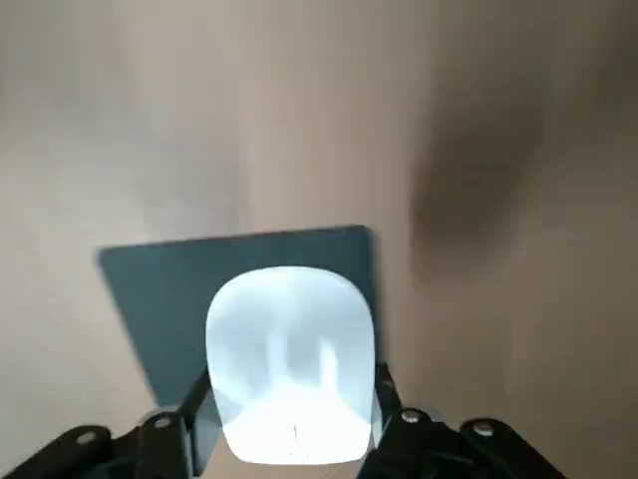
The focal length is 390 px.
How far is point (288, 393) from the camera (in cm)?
14.1
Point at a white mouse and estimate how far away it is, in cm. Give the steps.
Position in the image: (291, 331)
Endpoints: (208, 365), (373, 365)
Size in pixels = 373 − 208 = 165 px
Actual size ≈ 5.8 cm
Distance from the camera = focal length × actual size / size in pixels = 390 × 5.8 / 165 = 13.7 cm
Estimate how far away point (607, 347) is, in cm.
27.1
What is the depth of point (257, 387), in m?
0.14
